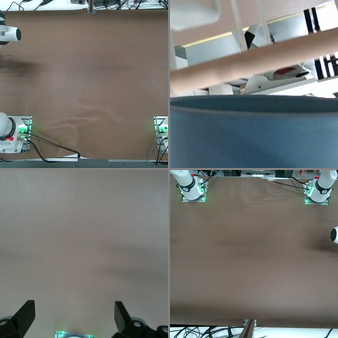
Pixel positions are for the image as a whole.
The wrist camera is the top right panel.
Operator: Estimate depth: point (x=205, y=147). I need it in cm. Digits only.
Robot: 8.0
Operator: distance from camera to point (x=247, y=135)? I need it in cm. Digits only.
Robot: 7.5
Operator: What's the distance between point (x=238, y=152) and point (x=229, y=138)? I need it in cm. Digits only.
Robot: 0.4
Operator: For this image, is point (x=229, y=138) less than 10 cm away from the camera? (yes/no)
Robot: Yes
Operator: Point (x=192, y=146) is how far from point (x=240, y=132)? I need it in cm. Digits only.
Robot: 1.5
